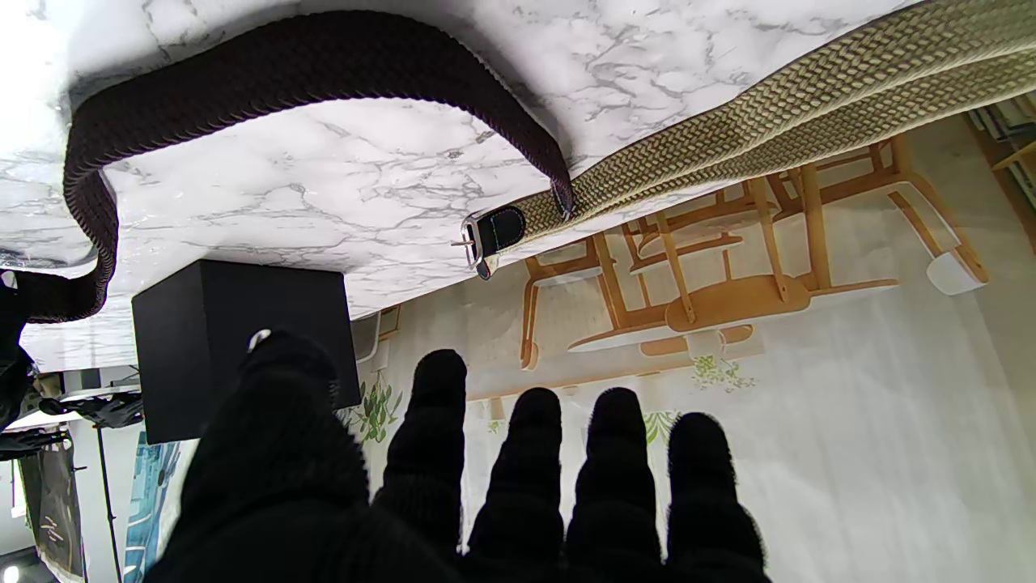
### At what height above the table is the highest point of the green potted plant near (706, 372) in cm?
21.2

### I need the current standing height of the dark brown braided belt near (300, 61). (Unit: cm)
3.0

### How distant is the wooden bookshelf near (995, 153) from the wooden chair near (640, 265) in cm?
42.7

